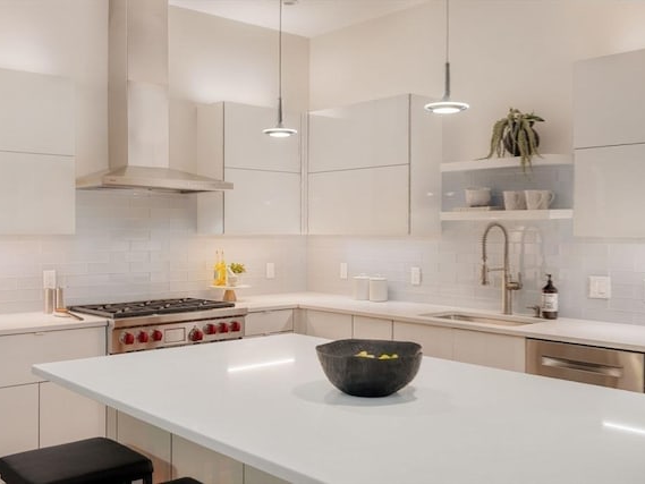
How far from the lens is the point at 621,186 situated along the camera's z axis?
3.53 meters

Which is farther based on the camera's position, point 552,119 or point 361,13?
point 361,13

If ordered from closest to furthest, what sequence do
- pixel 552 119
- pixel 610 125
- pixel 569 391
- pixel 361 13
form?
pixel 569 391 < pixel 610 125 < pixel 552 119 < pixel 361 13

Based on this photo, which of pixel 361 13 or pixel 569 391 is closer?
pixel 569 391

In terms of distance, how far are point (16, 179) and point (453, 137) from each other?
2790mm

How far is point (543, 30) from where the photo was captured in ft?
14.2

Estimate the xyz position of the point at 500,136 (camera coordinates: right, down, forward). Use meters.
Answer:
(1.07, -0.64, 4.26)

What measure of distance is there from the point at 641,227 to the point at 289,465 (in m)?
2.59

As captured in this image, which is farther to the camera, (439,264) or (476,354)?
(439,264)

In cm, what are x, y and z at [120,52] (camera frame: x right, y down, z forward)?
(-132, -124, 458)

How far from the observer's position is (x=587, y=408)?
6.66 feet

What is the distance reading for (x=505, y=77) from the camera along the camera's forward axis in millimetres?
4556

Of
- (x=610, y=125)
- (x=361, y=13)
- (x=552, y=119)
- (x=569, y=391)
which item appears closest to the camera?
(x=569, y=391)

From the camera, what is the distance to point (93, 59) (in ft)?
15.3

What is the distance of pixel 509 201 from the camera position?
4.17 meters

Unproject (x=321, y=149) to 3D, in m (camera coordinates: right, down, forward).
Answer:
(-0.01, -0.69, 5.24)

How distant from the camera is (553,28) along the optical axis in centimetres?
428

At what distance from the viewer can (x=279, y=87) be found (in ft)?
18.7

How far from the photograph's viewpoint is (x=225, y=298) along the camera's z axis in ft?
16.7

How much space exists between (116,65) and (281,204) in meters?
1.51

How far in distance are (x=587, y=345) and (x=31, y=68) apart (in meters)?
3.62

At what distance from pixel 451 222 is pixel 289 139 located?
4.52ft

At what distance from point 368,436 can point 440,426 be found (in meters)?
0.22
